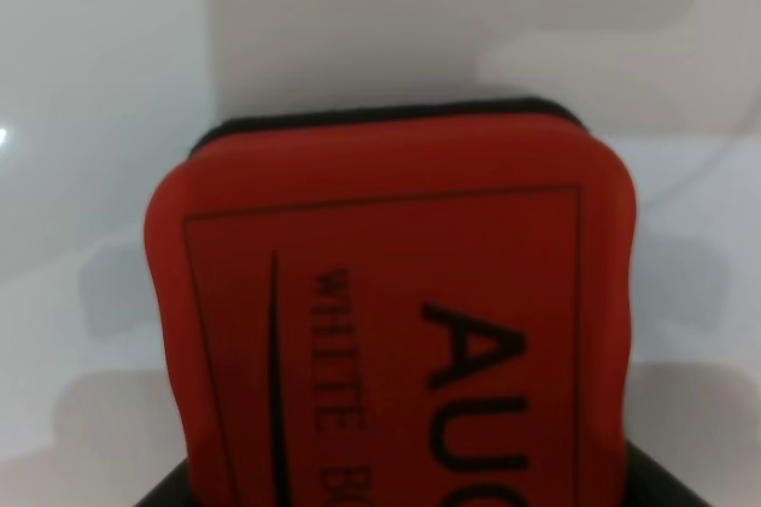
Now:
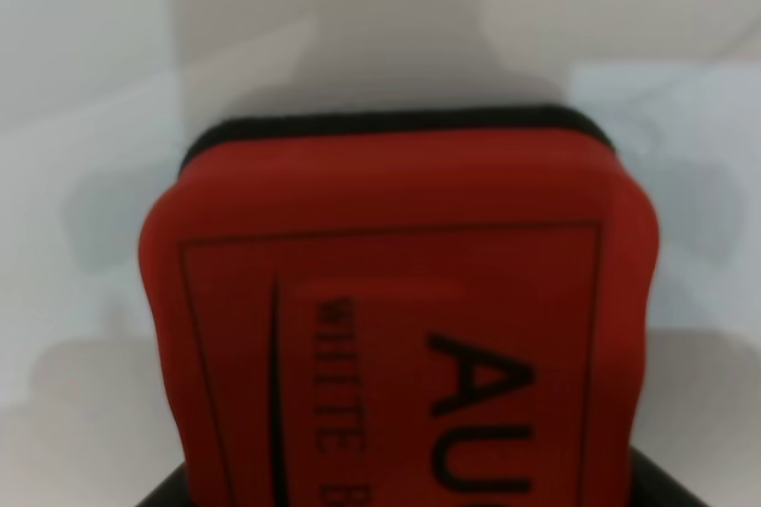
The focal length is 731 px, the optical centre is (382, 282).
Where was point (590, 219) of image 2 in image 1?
moved
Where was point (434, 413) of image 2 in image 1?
moved
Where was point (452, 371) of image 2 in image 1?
moved
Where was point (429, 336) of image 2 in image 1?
moved
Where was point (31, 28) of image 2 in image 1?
out of view
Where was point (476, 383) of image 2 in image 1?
moved
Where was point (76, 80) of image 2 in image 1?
out of view
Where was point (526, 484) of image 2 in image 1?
moved
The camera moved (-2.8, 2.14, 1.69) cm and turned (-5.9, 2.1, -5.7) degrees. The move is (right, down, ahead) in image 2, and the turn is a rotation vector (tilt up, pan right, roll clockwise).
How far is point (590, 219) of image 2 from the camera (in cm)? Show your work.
In image 1: it moved, so can't triangulate
Estimated depth ≈ 7.5 cm
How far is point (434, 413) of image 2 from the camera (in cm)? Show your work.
In image 1: it moved, so can't triangulate
Estimated depth ≈ 8.4 cm
